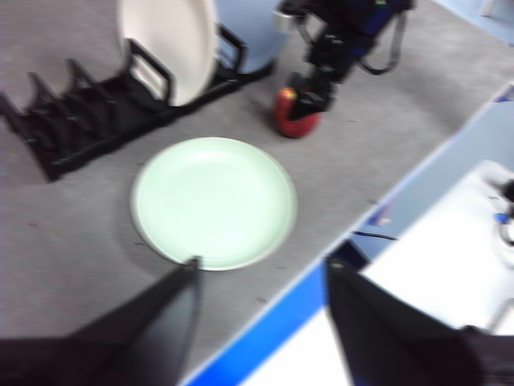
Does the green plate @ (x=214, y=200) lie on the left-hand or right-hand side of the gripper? Left
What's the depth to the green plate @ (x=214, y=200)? ~47.7cm
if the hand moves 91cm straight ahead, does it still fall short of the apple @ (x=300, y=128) No
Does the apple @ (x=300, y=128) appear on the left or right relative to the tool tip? Right
